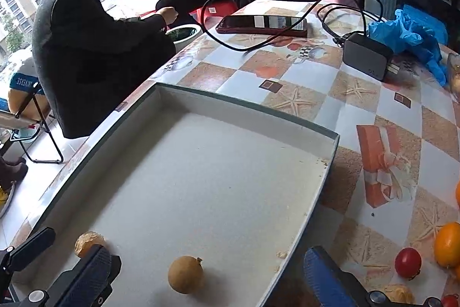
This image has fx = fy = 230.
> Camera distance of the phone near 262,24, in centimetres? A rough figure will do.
34 cm
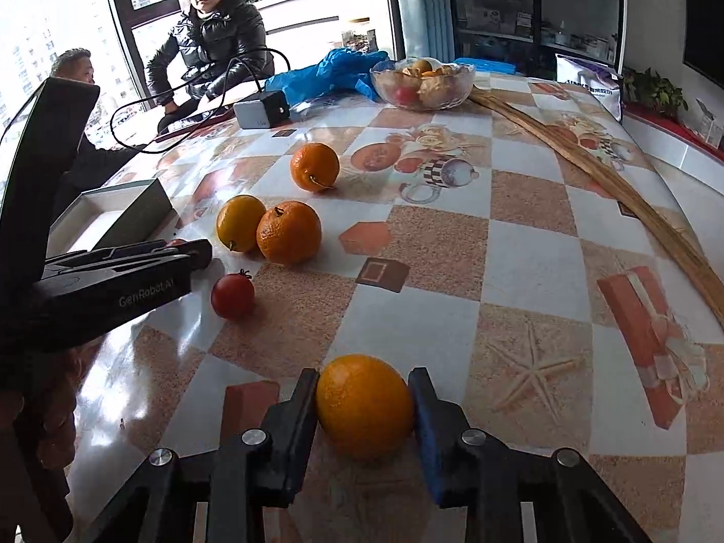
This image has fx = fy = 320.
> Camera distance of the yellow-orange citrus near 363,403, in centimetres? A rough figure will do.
9 cm
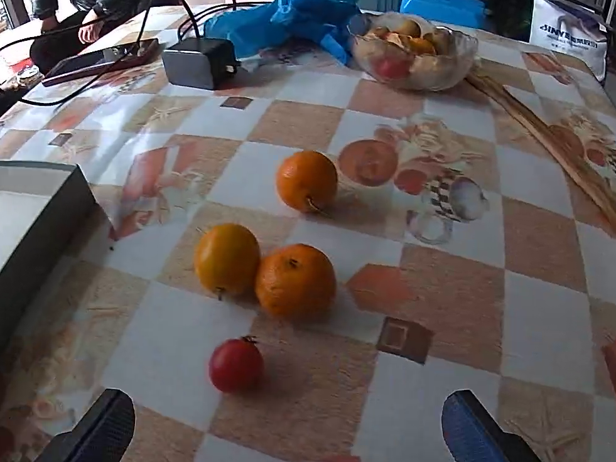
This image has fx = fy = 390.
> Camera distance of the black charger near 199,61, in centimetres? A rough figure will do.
31 cm
